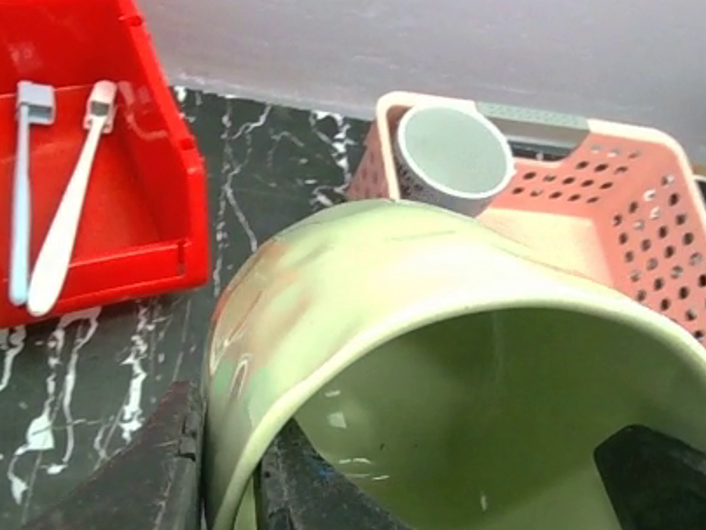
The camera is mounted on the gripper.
Tell which is farther away: the spot at (388,13) or the spot at (355,319). -> The spot at (388,13) lies farther out.
Please tell me whether the spot at (397,74) or the spot at (455,268) is farther from the camera. -> The spot at (397,74), I'd say.
camera to the spot at (701,355) distance pls
I need it in centimeters. A rough figure will do. -> Close to 12 cm.
How far does the camera sit from the spot at (229,116)? I need it in centimeters. A rough figure will do. -> Close to 52 cm.
What's the camera depth reading for the spot at (215,214)? I need it in centimeters. A rough figure will do. -> Roughly 47 cm from the viewpoint.
distance the spot at (215,214) and the spot at (397,74)
I need it in centimeters. A rough figure will do. -> 17 cm
What's the 3D distance the spot at (455,268) to the spot at (355,319)? I need it in centimeters. A rough figure will do. -> 2 cm
